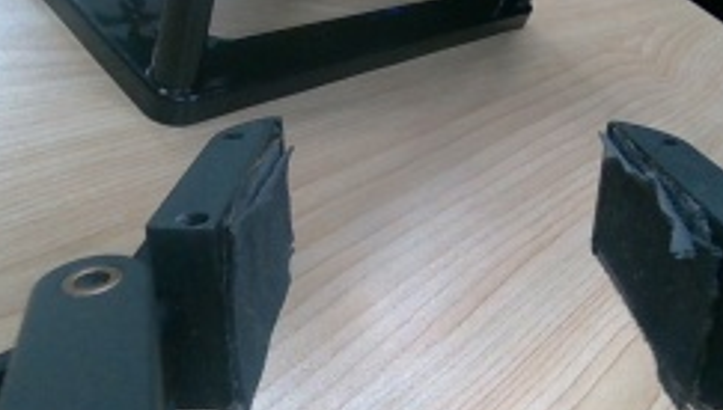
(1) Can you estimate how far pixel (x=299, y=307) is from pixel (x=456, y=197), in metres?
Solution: My estimate is 0.093 m.
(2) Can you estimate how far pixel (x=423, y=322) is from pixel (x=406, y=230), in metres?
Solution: My estimate is 0.041 m.
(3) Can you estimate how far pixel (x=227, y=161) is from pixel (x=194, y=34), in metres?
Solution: My estimate is 0.144 m.
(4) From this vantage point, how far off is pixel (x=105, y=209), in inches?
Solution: It's roughly 8.2 in from the lens.
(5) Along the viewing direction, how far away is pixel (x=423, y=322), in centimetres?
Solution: 21.7 cm.
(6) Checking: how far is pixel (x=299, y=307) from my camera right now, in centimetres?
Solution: Somewhere near 20.5 cm.
